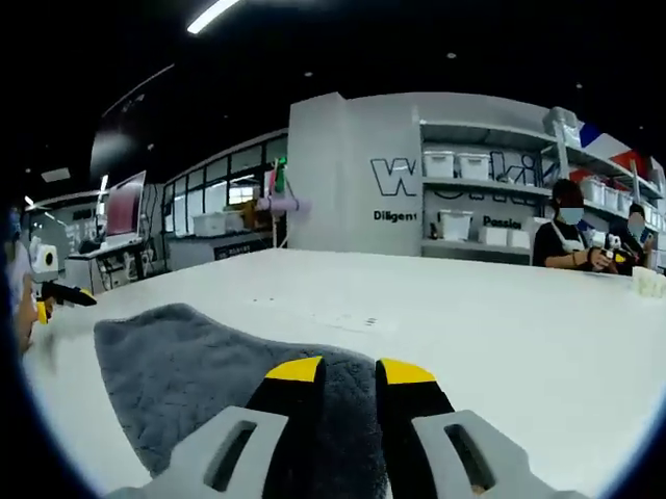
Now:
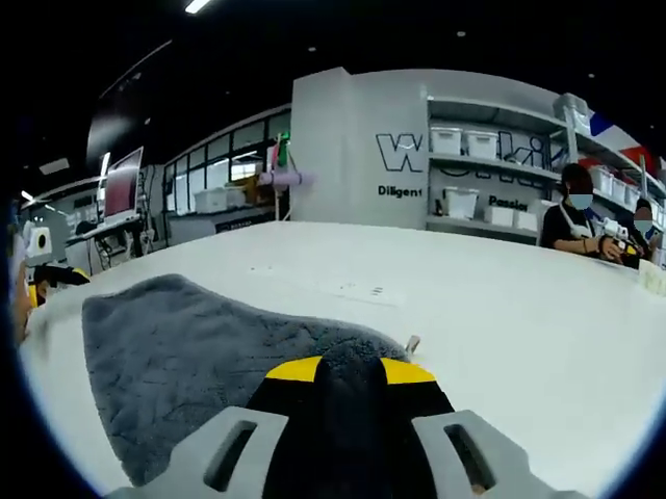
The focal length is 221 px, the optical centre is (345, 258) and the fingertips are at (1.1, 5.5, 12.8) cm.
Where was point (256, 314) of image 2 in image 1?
[262, 344]
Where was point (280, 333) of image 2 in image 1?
[283, 358]
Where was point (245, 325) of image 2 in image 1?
[253, 355]
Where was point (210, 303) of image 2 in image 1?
[219, 334]
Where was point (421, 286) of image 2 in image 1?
[413, 315]
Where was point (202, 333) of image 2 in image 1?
[215, 362]
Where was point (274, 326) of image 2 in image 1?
[278, 353]
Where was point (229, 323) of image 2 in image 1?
[239, 353]
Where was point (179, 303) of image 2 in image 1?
[190, 332]
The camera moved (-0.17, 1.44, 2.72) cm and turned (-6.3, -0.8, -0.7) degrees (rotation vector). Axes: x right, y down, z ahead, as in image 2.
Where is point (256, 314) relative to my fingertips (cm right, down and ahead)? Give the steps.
Match in image 1: (262, 344)
Lens distortion: too large to triangulate
Depth by eye ~ 16.6 cm
Right of the camera ~ -7.3 cm
Down from the camera ~ 4.5 cm
Offset = (right, down, depth) - fingertips = (-7.3, 4.5, 16.6) - (1.1, 5.5, 12.8) = (-8.4, -1.0, 3.8) cm
Would the fingertips close on that exact spot? no
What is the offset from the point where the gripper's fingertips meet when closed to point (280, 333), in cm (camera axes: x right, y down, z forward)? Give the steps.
Match in image 1: (283, 358)
Lens distortion: too large to triangulate
Depth by eye ~ 14.6 cm
Right of the camera ~ -4.6 cm
Down from the camera ~ 5.3 cm
Offset = (right, down, depth) - fingertips = (-4.6, 5.3, 14.6) - (1.1, 5.5, 12.8) = (-5.7, -0.2, 1.8) cm
Would the fingertips close on that exact spot? no
